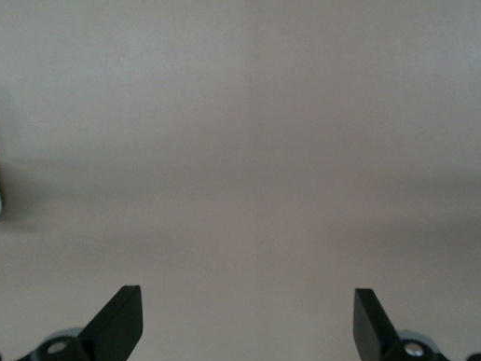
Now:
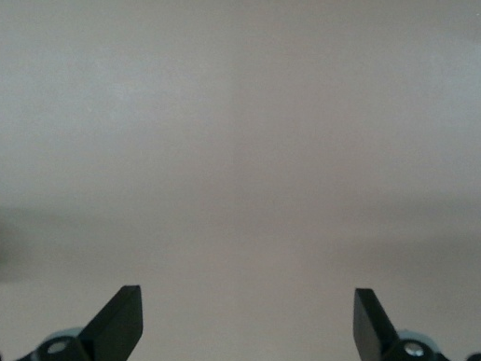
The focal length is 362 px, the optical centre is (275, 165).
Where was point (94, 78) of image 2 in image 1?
[106, 25]
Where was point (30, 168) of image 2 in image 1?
[47, 119]
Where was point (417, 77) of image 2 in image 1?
[444, 15]
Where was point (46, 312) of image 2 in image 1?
[71, 260]
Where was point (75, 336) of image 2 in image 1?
on the gripper
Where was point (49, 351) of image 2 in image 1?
on the gripper
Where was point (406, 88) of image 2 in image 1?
[433, 27]
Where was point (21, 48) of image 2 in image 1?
out of view
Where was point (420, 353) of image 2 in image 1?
on the gripper
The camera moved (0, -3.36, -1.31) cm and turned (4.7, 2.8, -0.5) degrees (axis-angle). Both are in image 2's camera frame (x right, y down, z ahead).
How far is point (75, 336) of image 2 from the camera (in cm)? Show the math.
Match in image 1: it moves with the camera, so can't triangulate
Depth ~ 11.3 cm
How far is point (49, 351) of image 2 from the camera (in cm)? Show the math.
Match in image 1: it moves with the camera, so can't triangulate
Depth ~ 10.3 cm
